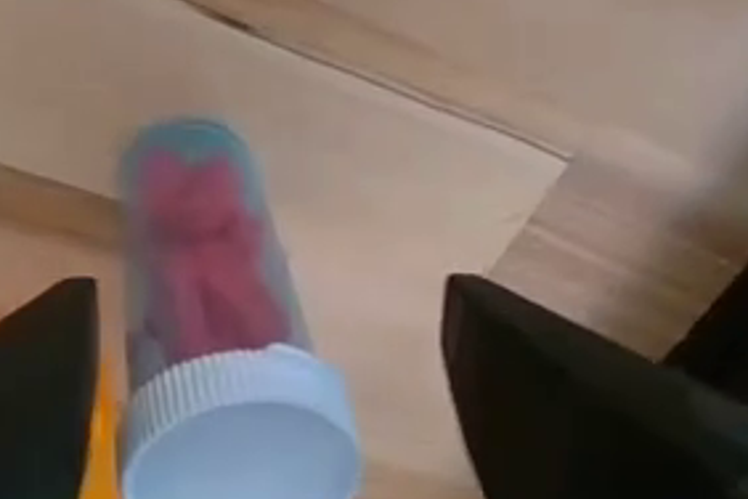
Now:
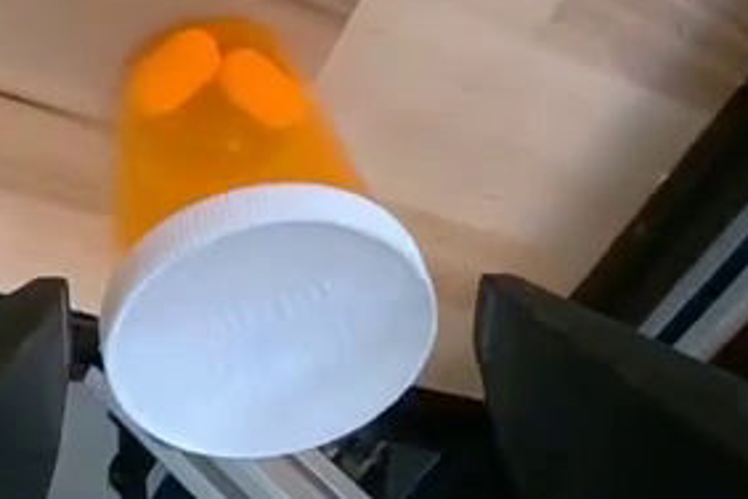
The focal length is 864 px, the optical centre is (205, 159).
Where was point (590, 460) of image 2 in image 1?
on the gripper
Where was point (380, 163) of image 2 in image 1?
hidden
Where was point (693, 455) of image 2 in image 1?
on the gripper
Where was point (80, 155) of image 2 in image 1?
out of view
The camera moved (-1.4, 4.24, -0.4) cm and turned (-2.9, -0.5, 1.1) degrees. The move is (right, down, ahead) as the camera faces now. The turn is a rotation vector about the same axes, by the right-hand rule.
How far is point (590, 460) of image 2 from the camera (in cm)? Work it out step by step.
Same point in image 1: it moves with the camera, so can't triangulate
Estimated depth ≈ 7.9 cm
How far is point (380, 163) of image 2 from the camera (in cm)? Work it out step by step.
Same point in image 1: hidden, so can't triangulate
Estimated depth ≈ 18.5 cm
